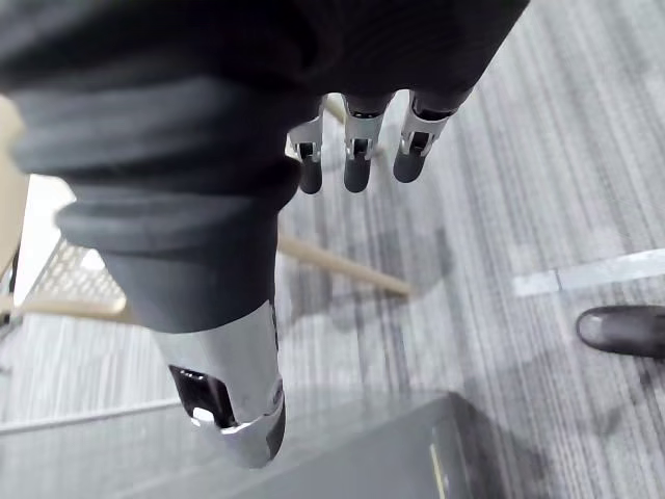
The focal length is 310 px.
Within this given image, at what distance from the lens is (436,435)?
46.6cm

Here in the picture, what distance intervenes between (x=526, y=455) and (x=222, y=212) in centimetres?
61.0

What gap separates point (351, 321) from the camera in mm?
683

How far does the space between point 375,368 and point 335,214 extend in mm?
370

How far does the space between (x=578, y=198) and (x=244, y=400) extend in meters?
0.631

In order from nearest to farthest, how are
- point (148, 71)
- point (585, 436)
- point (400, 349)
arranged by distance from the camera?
1. point (148, 71)
2. point (585, 436)
3. point (400, 349)

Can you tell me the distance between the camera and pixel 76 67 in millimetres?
40

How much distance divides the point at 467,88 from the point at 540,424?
1.849ft

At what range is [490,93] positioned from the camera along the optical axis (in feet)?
2.042

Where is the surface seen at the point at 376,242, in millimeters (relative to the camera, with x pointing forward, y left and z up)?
(690, -116, 40)

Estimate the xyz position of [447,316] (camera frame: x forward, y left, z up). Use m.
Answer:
(0.578, -0.227, -0.103)

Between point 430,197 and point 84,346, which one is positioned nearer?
point 430,197

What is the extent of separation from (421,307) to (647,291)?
323 millimetres

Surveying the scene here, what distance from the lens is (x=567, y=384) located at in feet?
1.524

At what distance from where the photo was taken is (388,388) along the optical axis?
1.995 feet

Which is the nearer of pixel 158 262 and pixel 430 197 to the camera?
pixel 158 262

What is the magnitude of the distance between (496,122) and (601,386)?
0.479 m

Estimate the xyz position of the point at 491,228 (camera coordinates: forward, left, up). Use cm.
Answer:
(57.0, -30.5, 5.9)

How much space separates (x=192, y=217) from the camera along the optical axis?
0.166 feet

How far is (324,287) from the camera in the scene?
74.6cm

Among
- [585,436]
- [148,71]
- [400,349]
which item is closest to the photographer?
[148,71]

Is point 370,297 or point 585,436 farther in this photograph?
point 370,297

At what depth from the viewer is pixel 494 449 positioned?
0.494 meters
